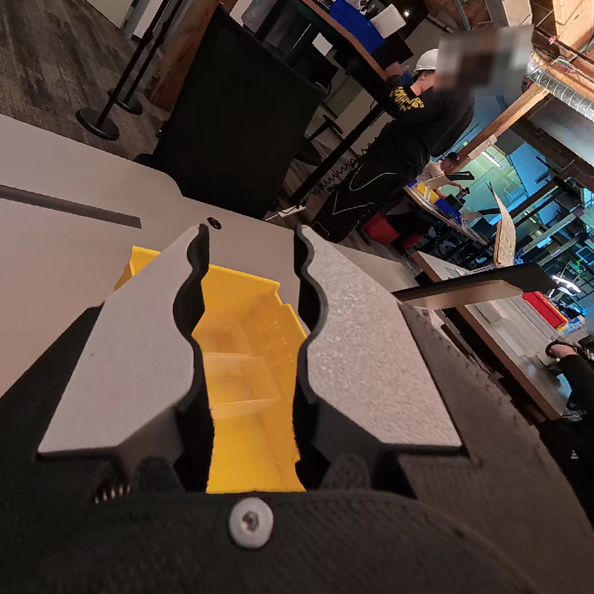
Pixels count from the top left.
At what distance from the camera does point (383, 477) appear (cm)? Roughly is fine. Spell it out.
seven centimetres

i need the depth for point (18, 200)
(in cm) Roughly is fine. Spell it out.
forty centimetres

i need the depth for point (53, 144)
(in cm) Roughly is fine. Spell it out.
fifty centimetres

